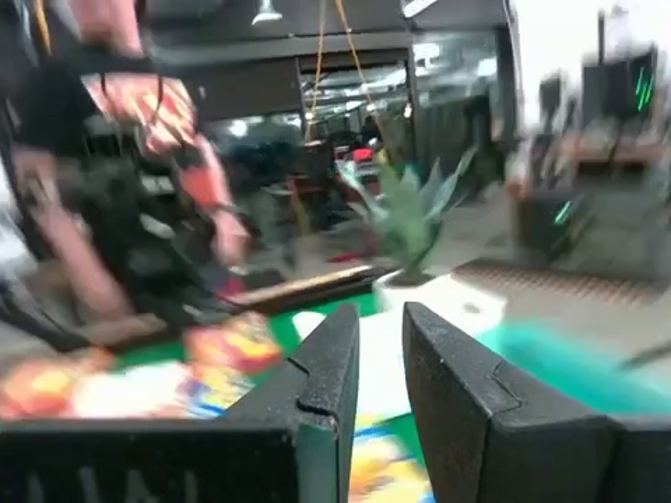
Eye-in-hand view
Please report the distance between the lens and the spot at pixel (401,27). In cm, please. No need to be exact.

About 496 centimetres

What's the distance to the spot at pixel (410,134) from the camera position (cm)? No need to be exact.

About 519 centimetres

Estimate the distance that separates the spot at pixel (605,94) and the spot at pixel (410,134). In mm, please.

About 2046 millimetres

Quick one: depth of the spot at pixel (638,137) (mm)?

About 3496 millimetres

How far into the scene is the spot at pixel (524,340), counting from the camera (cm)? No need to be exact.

About 43 centimetres

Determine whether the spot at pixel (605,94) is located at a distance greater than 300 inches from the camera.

No

